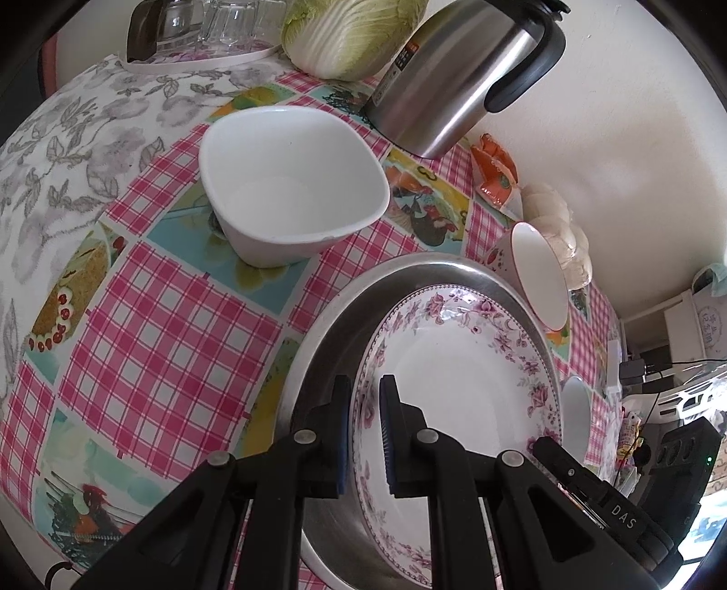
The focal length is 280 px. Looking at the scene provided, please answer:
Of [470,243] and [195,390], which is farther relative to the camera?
[470,243]

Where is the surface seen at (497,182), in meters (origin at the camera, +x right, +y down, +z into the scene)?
(0.170, -0.163, 0.294)

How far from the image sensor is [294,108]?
0.492ft

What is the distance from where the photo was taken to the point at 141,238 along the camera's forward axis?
143 millimetres

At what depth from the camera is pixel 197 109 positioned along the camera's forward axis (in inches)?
7.31

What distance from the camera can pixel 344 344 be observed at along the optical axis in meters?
0.130

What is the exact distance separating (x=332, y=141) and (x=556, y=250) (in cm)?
31.9

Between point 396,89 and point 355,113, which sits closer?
point 396,89

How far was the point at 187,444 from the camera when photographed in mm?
127

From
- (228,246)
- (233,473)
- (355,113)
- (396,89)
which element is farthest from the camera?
(355,113)

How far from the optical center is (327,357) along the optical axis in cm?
12.2

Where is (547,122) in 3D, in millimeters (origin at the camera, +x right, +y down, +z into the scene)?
(322, -330, 319)

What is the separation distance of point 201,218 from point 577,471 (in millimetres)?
316

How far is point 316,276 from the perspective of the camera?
0.196 metres

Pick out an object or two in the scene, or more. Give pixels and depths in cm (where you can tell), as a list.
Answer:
- cabbage (355, 32)
- orange packet (495, 172): 29.9 cm
- steel thermos jug (454, 73)
- round steel pan (327, 327): 12.3 cm
- white square bowl (291, 191): 20.2 cm

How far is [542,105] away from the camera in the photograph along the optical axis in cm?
29.7

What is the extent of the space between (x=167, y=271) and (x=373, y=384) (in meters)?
0.147

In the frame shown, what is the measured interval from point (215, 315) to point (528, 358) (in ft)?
0.729
